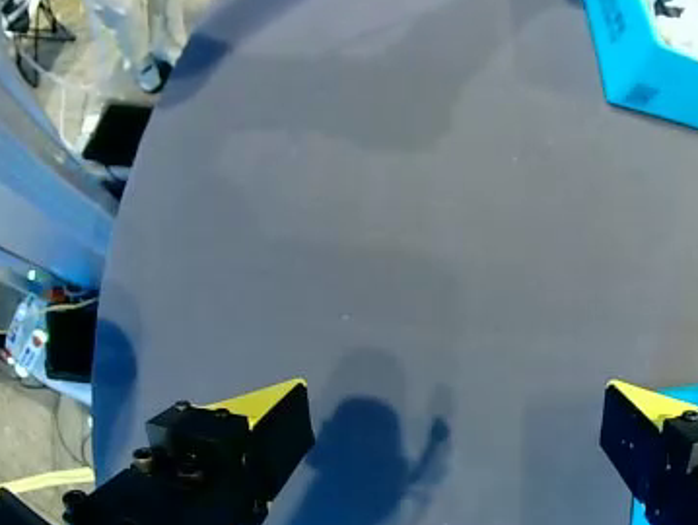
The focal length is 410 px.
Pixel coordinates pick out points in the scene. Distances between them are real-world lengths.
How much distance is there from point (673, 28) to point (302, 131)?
22.41 inches

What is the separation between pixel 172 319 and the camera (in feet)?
1.413

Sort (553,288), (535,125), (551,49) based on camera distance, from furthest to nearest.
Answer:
(551,49)
(535,125)
(553,288)

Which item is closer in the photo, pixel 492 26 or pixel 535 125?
pixel 535 125

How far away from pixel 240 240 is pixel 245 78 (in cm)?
22.9

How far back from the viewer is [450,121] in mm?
473

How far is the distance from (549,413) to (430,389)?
132mm

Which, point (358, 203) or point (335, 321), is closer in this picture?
point (335, 321)

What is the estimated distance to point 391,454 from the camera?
1.249 ft

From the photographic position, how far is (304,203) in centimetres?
45.5

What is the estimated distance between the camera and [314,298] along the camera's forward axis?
1.402 feet

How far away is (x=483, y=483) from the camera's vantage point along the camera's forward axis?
0.364 meters

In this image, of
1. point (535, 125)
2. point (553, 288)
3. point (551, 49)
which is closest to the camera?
point (553, 288)

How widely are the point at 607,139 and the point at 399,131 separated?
28.7 cm

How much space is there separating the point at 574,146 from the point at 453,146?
0.165m

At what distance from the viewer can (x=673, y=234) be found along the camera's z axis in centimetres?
41.4

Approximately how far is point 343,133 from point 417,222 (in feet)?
0.470

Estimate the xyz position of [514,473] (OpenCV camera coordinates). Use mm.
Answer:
(158, 226, 363)

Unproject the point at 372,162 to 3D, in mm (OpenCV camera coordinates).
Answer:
(25, -115, 463)

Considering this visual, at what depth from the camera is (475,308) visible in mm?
413

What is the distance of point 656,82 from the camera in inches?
15.63

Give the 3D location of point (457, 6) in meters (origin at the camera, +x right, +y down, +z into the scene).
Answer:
(0.147, -0.398, 0.531)

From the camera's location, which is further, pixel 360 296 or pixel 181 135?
pixel 181 135
